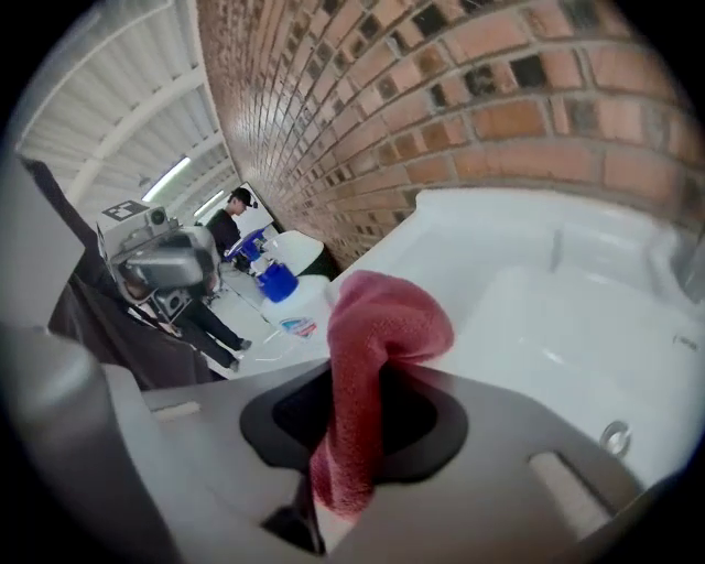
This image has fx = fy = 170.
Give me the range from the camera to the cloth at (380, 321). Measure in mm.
85 millimetres.
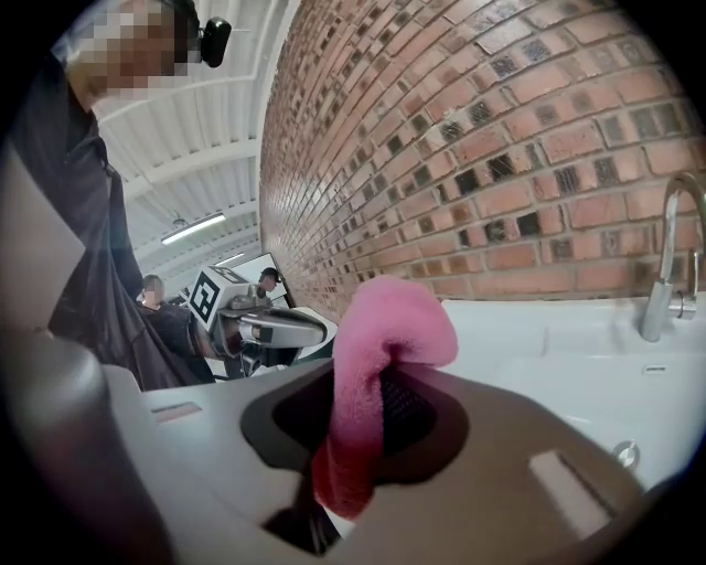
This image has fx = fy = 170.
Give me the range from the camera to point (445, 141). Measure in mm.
285 millimetres.
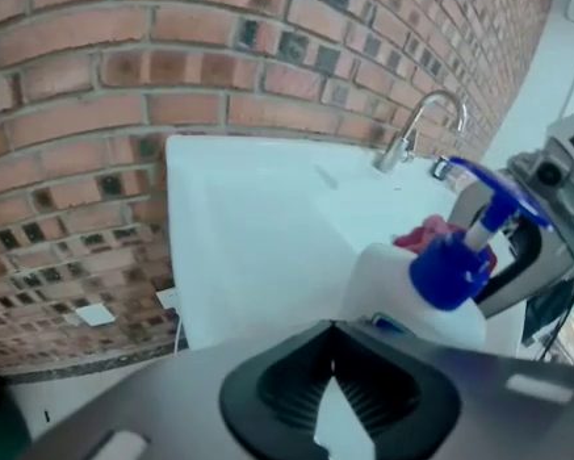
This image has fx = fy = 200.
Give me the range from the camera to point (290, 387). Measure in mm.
73 millimetres.
